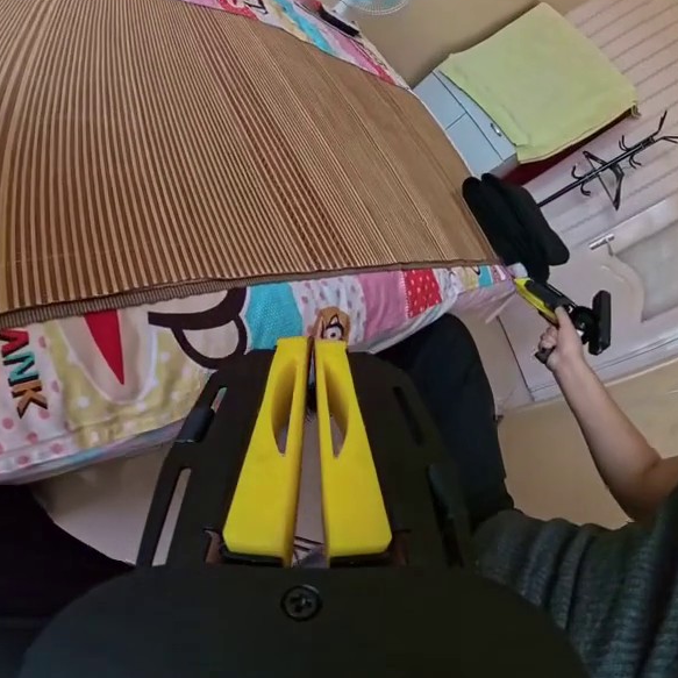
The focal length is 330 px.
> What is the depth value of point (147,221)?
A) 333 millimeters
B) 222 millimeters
A) 333 millimeters
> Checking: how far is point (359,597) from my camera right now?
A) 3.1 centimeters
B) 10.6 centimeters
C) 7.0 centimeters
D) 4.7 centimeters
D) 4.7 centimeters
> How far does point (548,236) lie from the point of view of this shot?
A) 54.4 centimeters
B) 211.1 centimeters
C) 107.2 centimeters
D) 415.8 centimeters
C) 107.2 centimeters
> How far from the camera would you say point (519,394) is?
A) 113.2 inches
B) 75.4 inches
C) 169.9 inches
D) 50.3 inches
A) 113.2 inches
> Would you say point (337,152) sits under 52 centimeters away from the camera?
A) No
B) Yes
A) No
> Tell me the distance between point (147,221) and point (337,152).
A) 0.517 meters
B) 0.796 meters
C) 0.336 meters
A) 0.517 meters
